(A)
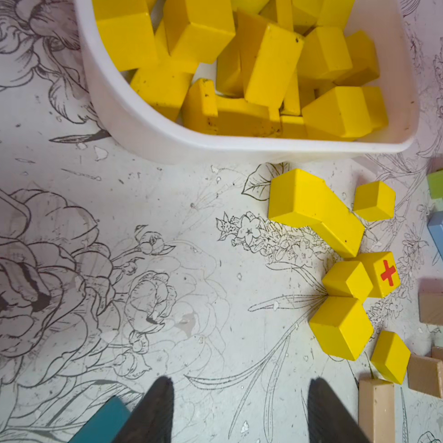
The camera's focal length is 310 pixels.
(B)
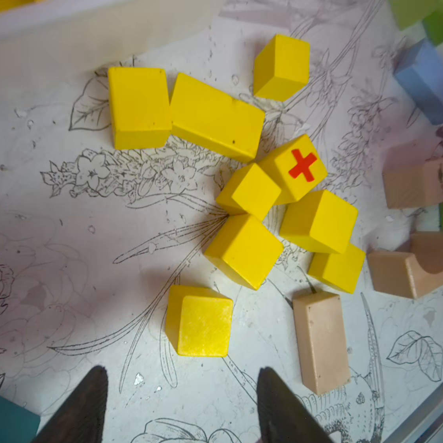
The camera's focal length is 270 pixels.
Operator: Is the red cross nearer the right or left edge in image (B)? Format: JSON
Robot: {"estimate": "right"}
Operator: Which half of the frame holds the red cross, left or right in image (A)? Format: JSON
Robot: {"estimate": "right"}
